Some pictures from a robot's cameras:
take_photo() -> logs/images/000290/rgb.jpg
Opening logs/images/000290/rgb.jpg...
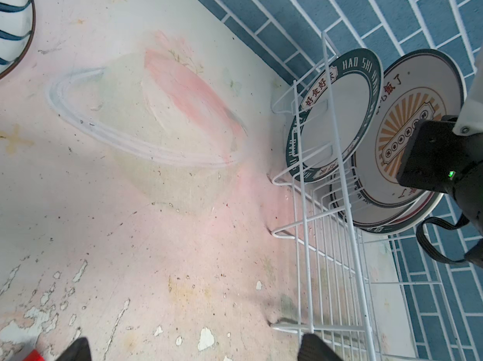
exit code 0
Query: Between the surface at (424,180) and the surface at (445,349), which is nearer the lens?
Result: surface at (424,180)
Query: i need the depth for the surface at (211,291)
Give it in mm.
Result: 269
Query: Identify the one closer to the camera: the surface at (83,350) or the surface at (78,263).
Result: surface at (83,350)
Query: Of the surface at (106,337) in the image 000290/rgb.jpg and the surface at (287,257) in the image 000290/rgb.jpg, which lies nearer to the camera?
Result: surface at (106,337) in the image 000290/rgb.jpg
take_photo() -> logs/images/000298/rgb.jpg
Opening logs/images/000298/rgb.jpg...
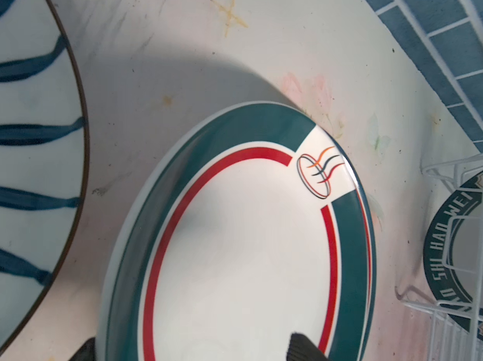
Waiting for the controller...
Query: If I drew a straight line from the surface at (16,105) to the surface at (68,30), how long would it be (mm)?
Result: 45
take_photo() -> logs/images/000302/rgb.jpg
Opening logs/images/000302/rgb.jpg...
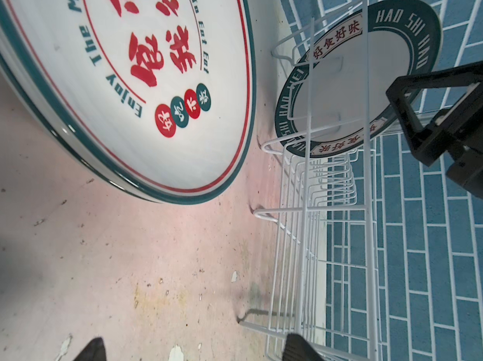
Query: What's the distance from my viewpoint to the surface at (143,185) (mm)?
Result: 110
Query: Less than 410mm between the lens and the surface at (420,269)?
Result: nope
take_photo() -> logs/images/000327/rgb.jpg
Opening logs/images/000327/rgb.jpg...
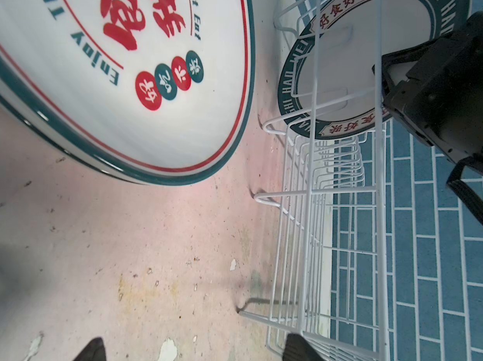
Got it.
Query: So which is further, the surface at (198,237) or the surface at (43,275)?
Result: surface at (198,237)
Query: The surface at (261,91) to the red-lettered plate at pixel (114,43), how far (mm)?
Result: 226
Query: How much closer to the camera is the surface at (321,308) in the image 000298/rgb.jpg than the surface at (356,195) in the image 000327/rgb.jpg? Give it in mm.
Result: 578
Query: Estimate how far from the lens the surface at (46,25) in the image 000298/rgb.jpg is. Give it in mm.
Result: 95
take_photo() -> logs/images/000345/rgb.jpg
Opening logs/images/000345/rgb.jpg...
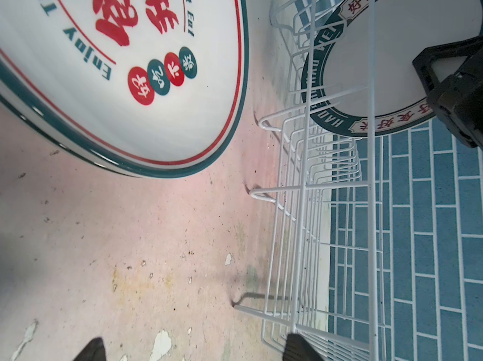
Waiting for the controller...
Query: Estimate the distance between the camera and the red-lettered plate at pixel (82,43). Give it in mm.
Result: 107
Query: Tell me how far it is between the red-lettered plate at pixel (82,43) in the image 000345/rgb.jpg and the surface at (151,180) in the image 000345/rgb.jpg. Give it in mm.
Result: 81
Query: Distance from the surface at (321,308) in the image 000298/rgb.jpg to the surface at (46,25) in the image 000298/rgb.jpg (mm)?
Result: 233
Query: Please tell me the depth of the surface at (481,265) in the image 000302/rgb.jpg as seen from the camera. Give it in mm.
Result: 683
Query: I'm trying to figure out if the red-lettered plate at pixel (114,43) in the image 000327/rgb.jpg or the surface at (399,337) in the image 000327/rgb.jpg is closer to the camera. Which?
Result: red-lettered plate at pixel (114,43) in the image 000327/rgb.jpg
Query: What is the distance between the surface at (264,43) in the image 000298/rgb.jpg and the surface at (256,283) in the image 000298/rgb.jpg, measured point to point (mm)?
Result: 157
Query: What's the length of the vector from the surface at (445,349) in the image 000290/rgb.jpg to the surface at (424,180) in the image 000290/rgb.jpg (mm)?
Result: 591
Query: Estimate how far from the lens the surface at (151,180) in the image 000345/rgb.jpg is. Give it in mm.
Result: 164
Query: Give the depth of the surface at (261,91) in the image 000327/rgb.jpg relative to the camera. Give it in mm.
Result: 324
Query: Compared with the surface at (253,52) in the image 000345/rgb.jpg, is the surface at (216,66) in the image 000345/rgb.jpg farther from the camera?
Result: nope
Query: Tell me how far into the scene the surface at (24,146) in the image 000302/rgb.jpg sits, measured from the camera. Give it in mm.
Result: 97
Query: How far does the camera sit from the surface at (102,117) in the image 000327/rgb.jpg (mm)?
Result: 105
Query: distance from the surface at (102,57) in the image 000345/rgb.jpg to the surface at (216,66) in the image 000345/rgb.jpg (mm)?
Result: 96
